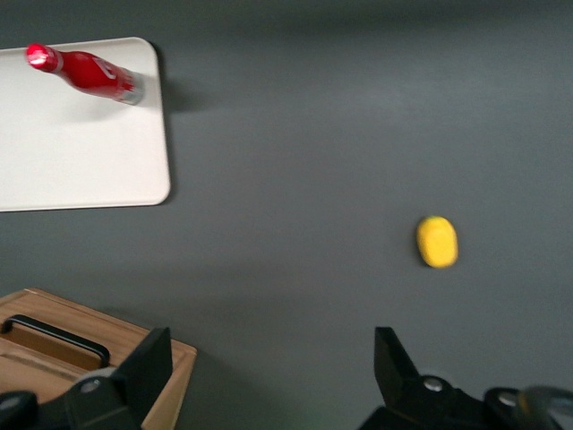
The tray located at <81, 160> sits 0.583 meters from the camera.
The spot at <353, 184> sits 0.555 meters from the camera.
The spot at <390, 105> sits 0.532 meters from the camera.
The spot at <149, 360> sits 0.118 meters from the camera.
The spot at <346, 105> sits 0.537 meters from the camera.
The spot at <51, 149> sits 0.584 meters from the camera.
